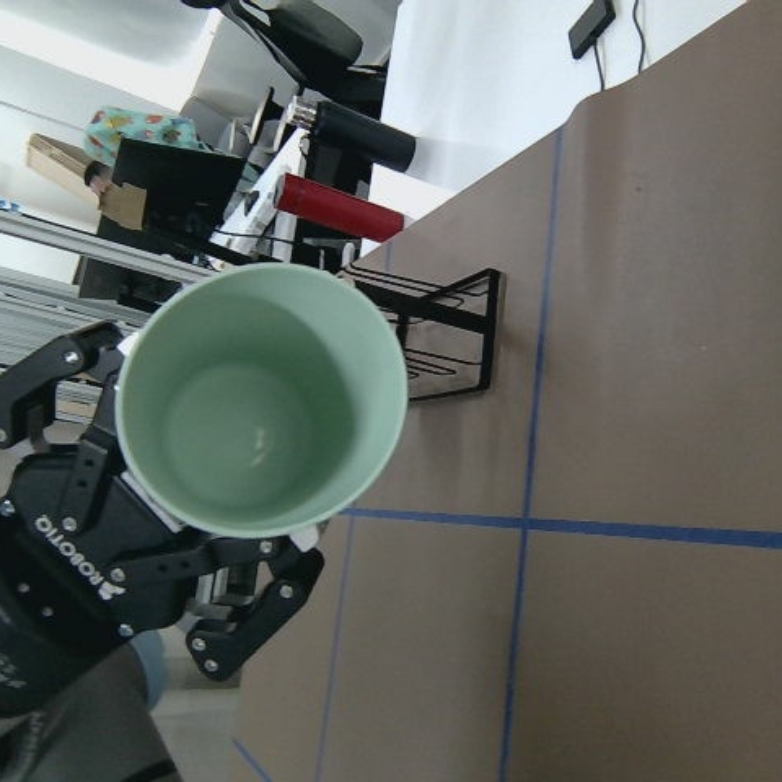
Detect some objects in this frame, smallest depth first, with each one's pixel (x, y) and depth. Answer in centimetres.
- black metal rack: [447, 333]; 87.9 cm
- red cylinder: [331, 207]; 129.4 cm
- black cylinder: [328, 123]; 130.9 cm

